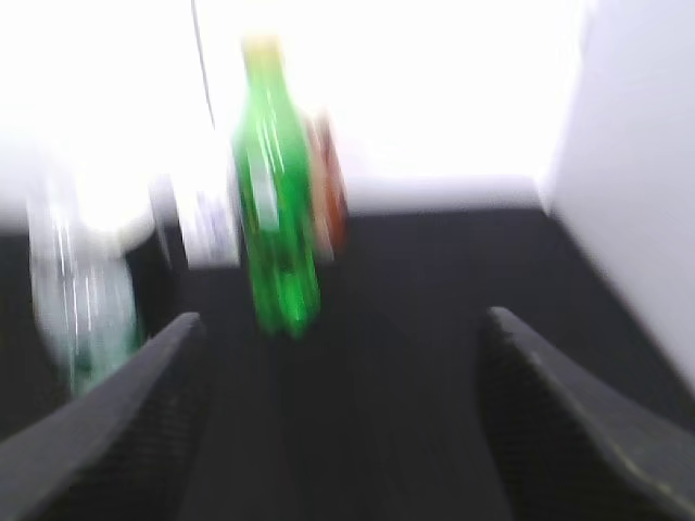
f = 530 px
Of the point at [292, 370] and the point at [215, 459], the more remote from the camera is the point at [292, 370].
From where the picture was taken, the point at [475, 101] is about seventy-three centimetres away.
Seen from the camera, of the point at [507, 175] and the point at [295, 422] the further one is the point at [507, 175].
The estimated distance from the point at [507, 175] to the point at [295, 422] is fifty centimetres.
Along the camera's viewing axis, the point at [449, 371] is fifty-one centimetres out.
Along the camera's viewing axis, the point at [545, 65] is seventy centimetres out.
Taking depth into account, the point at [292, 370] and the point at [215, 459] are eleven centimetres apart.
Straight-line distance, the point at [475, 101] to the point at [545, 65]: ten centimetres.
